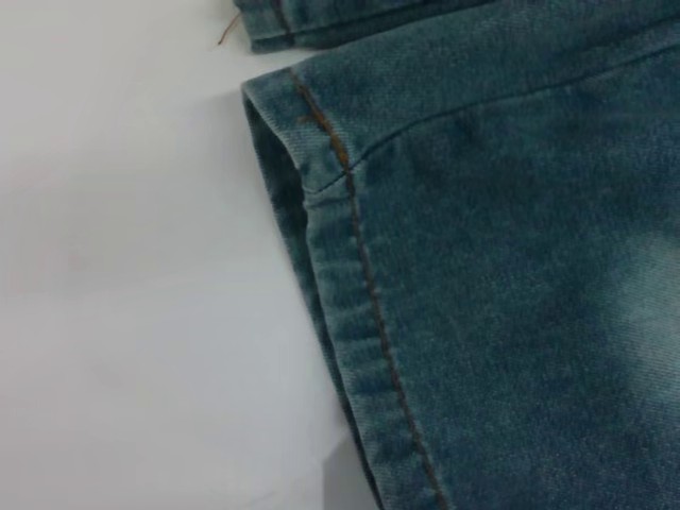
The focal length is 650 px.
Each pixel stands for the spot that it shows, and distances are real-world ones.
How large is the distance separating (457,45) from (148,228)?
12.2 cm

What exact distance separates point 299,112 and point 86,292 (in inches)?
3.92

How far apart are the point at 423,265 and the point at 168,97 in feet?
0.365

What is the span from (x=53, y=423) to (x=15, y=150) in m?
0.100

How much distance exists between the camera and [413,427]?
0.679 feet

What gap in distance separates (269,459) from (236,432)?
1.4 centimetres

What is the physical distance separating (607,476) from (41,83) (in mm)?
237

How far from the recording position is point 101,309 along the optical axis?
23.0 cm

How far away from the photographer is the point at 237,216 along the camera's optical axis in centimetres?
23.0

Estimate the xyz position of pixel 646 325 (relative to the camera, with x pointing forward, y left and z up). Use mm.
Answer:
(206, -99, -21)

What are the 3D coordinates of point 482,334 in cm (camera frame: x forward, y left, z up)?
(21.0, -4.8, -2.5)

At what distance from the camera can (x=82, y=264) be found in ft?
0.765

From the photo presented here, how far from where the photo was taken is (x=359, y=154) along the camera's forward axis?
0.700 feet

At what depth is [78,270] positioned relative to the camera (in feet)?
0.764

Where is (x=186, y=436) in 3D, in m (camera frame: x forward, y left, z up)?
(0.222, 0.050, -0.061)

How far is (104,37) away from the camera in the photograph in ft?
0.797

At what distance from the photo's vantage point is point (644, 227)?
0.209 metres

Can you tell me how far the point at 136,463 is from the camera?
0.222m
